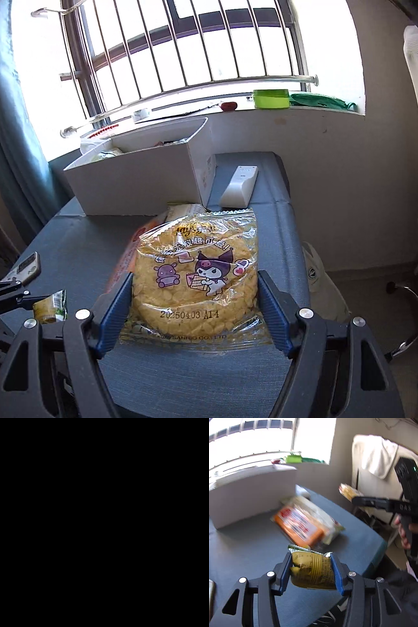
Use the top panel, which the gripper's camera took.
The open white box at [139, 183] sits 30.4 centimetres from the camera.
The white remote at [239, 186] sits 31.6 centimetres from the camera.
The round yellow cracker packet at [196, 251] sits 11.1 centimetres from the camera.
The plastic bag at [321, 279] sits 56.0 centimetres from the camera.
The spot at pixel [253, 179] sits 36.6 centimetres from the camera.
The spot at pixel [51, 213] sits 64.0 centimetres from the camera.
